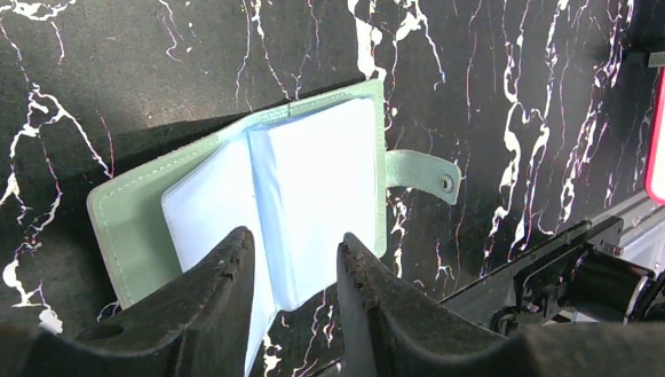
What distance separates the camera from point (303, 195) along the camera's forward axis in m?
0.226

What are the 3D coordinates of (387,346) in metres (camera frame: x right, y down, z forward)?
(0.007, 0.021, 0.066)

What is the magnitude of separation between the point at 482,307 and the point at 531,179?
0.109 m

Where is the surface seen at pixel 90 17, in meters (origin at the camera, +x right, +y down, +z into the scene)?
(-0.081, -0.057, 0.159)

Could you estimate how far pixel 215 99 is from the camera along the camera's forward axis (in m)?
0.198

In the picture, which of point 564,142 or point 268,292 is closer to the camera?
point 268,292

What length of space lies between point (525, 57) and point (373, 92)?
0.484ft

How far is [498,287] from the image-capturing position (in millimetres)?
414

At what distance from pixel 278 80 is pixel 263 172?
0.041 metres

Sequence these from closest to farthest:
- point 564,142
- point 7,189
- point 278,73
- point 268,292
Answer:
1. point 7,189
2. point 278,73
3. point 268,292
4. point 564,142

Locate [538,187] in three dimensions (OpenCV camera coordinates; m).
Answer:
(0.166, -0.001, 0.409)

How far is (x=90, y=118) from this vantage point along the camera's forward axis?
0.168 metres

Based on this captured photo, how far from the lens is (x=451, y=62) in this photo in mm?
291

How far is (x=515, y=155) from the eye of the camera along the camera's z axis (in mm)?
371

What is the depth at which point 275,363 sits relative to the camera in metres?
0.265

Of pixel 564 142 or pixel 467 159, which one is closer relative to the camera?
pixel 467 159

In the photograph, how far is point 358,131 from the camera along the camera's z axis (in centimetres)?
24.0

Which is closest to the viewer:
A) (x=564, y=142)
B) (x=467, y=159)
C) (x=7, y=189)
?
(x=7, y=189)

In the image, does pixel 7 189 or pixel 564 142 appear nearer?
pixel 7 189

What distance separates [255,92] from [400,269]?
15.9 centimetres

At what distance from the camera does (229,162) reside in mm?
200

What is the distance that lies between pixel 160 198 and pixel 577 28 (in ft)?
1.111

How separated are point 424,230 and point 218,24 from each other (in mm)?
189
